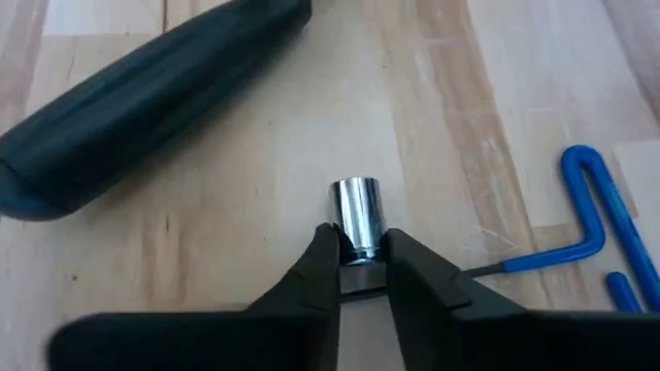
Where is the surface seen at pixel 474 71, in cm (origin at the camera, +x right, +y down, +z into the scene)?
(5.8, -4.7, 13.7)

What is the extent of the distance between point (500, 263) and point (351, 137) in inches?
2.64

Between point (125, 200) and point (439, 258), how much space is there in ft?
0.327

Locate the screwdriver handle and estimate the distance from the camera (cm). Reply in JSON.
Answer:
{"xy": [144, 103], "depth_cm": 9.6}

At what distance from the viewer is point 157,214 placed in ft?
0.358

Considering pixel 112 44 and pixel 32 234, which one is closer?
pixel 32 234

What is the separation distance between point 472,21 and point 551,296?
0.115 meters

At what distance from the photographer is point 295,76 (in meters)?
0.129

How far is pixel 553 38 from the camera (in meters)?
0.146

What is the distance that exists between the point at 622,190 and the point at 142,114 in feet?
0.554

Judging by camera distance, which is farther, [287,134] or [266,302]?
[287,134]

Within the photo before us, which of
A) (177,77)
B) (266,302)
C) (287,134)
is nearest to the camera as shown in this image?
(266,302)

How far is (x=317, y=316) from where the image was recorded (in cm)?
5.6

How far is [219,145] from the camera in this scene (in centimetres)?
11.8

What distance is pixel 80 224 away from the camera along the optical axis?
0.349ft

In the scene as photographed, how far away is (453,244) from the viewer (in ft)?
0.374

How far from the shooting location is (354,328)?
0.339 ft

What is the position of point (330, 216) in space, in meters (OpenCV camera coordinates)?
(-0.001, 0.010, 0.113)
